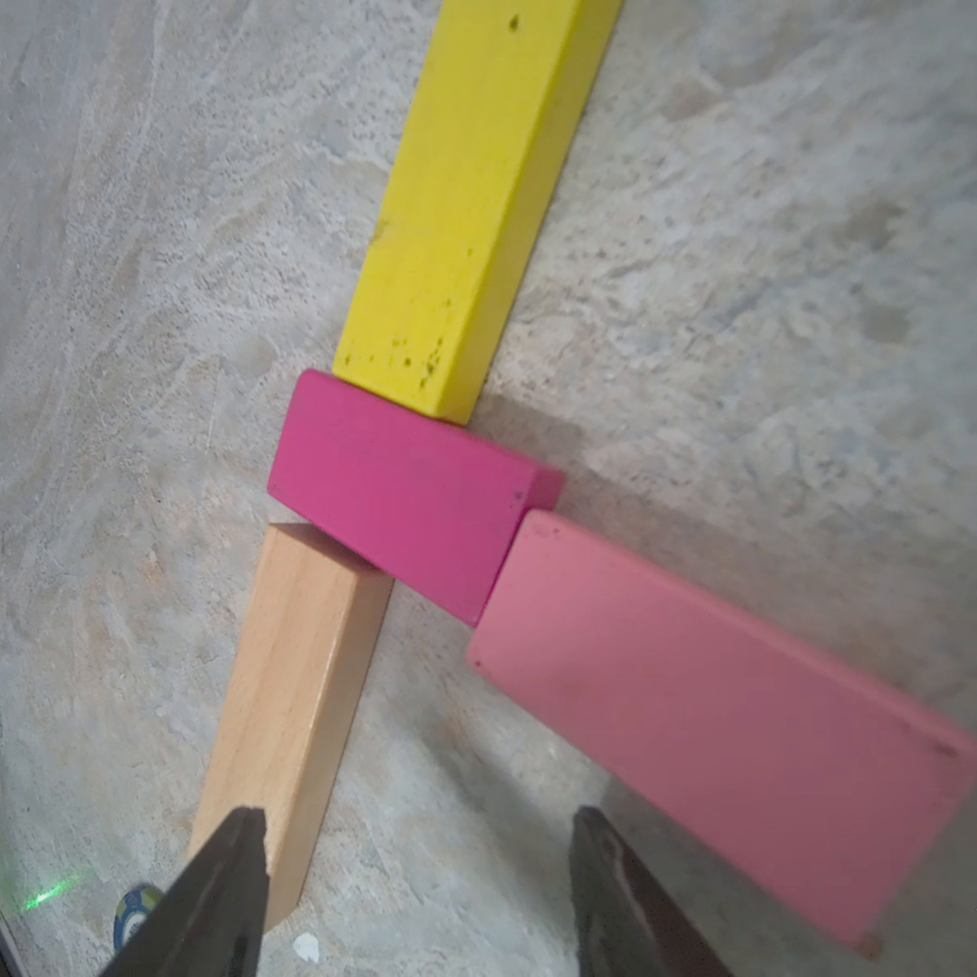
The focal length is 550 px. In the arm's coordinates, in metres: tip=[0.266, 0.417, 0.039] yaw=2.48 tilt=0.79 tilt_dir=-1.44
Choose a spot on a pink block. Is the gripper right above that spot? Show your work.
Pink block: at (718, 727)
Where the gripper would land: (477, 785)
Offset right in the picture ≈ 0.047 m
Offset up in the picture ≈ 0.023 m
Picture right, in the arm's axes = (cos(yaw), sin(yaw)) = (cos(2.48), sin(2.48)) = (-0.789, 0.614)
Picture up, in the arm's axes = (-sin(yaw), cos(yaw)) = (-0.614, -0.789)
Move = offset right × picture right + offset up × picture up = 0.047 × (-0.789, 0.614) + 0.023 × (-0.614, -0.789) = (-0.051, 0.011) m
Goal = tip + move = (0.266, 0.417) + (-0.051, 0.011) = (0.215, 0.428) m
Distance to move = √((-0.051)² + 0.011²) = 0.052 m
Lined up (within 0.02 m)? 0.052 ≥ 0.02, so no
